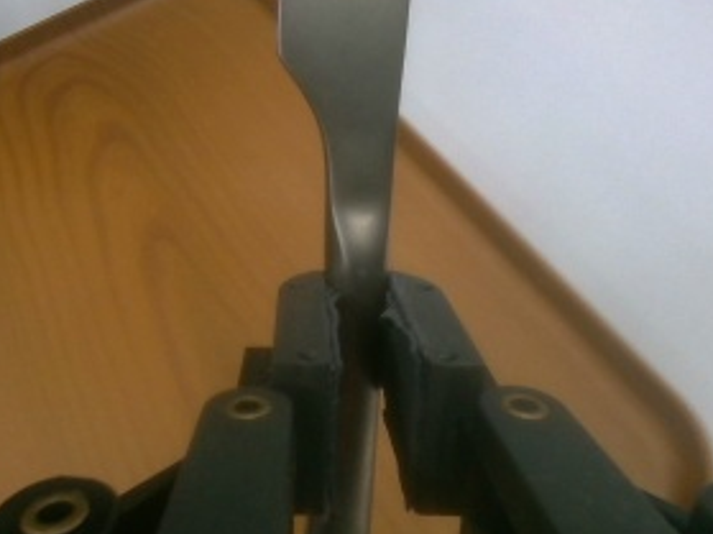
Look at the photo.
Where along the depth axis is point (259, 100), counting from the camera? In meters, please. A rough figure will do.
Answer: Approximately 0.29 meters.
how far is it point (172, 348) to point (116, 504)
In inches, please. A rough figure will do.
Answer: Approximately 7 inches.
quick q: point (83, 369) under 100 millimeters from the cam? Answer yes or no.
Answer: No.
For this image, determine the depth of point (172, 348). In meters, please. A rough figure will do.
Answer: Approximately 0.22 meters.
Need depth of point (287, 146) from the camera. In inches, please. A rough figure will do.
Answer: Approximately 11 inches.
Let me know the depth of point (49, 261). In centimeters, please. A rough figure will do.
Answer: Approximately 24 centimeters.
